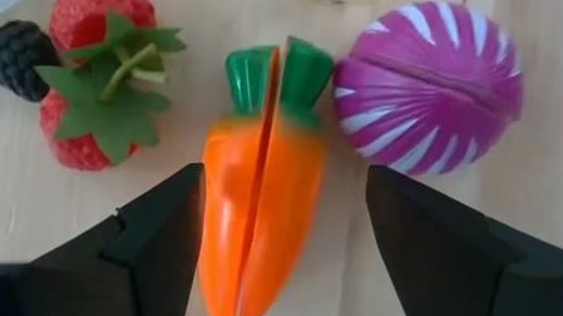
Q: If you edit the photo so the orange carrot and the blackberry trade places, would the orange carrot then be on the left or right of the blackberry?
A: left
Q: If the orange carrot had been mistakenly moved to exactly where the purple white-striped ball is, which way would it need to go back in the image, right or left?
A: left
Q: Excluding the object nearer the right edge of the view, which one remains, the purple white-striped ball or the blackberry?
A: the blackberry
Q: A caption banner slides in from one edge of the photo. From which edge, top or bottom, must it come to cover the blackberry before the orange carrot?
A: top
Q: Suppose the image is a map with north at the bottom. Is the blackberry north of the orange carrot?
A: no
